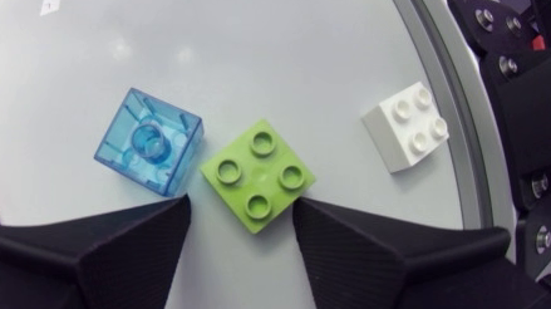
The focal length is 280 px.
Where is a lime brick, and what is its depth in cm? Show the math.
Position in the image: (259, 176)
Opposite edges: (231, 143), (285, 209)
Size in pixels = sqrt((285 - 231)^2 + (209 - 143)^2) = 85 px
Real size ≈ 3.1 cm
Depth = focal length * real size / size in pixels = 280 * 3.1 / 85 = 10.2 cm
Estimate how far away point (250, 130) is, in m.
0.103
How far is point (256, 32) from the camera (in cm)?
14.2
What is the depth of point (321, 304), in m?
0.078
